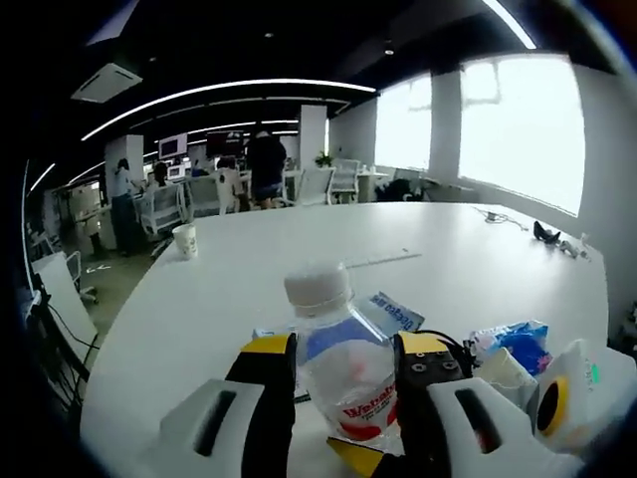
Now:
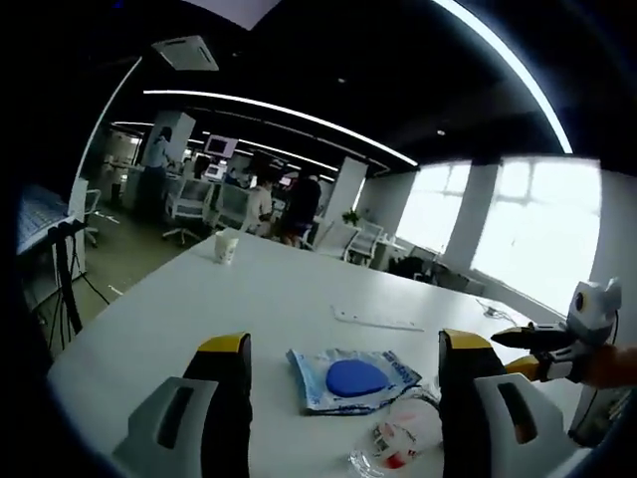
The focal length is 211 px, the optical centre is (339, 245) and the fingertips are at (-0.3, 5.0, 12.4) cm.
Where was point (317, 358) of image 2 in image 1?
[308, 327]
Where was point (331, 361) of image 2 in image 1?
[322, 326]
